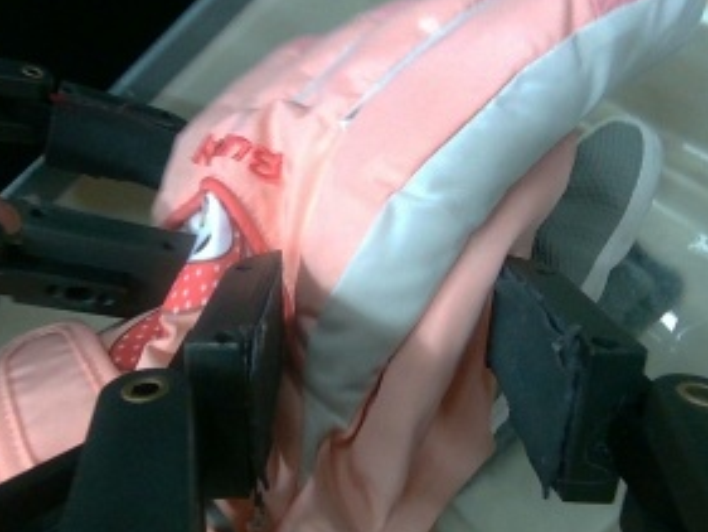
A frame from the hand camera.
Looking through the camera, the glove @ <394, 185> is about 0.083 metres away.
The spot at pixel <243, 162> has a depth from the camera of 0.106 metres.
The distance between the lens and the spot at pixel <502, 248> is 0.094 metres.
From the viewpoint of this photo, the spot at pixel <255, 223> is 0.103 metres away.
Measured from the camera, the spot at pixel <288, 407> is 0.095 metres away.
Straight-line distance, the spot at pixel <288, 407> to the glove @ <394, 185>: 0.042 metres.
